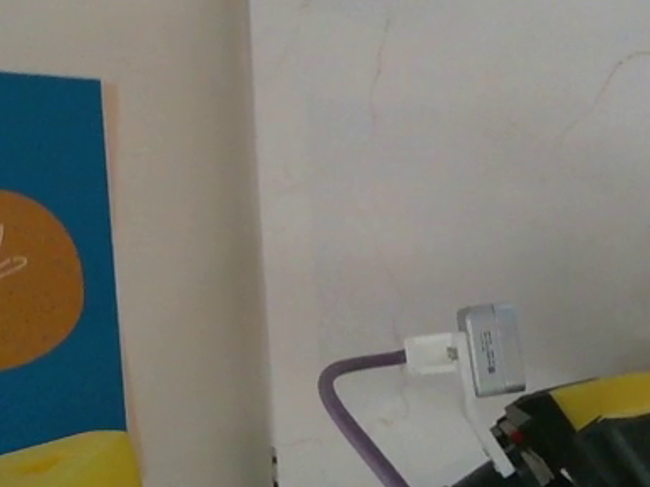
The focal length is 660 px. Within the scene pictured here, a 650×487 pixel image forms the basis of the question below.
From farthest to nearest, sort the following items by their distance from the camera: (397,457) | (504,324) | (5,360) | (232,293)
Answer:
(232,293), (5,360), (397,457), (504,324)

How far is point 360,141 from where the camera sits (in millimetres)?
568

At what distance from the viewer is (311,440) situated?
0.658 m

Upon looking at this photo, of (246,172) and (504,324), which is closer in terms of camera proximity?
(504,324)

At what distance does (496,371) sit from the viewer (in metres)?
0.294

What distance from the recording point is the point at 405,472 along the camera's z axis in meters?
0.554

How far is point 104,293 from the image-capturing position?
675 mm

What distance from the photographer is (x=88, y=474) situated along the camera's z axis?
0.277ft

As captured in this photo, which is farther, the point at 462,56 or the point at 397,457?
the point at 397,457

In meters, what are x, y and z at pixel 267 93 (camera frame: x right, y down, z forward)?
(-0.056, -0.152, 0.674)

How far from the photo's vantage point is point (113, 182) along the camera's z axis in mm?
682

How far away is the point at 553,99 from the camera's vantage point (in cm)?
41.6

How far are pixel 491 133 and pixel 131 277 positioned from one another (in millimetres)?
406

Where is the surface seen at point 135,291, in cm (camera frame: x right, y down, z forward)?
(-19.1, 4.8, 69.4)

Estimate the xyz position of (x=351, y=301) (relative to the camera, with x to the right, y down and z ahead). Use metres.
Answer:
(0.025, 0.051, 0.593)

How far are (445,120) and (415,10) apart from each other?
9.2cm

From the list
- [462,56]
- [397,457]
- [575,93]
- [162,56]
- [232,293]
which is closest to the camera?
[575,93]

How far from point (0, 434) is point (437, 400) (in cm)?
38.9

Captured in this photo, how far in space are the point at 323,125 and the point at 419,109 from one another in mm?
121

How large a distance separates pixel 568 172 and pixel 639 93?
2.58 inches

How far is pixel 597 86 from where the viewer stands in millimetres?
390

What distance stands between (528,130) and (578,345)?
0.146m

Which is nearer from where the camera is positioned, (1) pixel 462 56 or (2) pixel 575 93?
(2) pixel 575 93
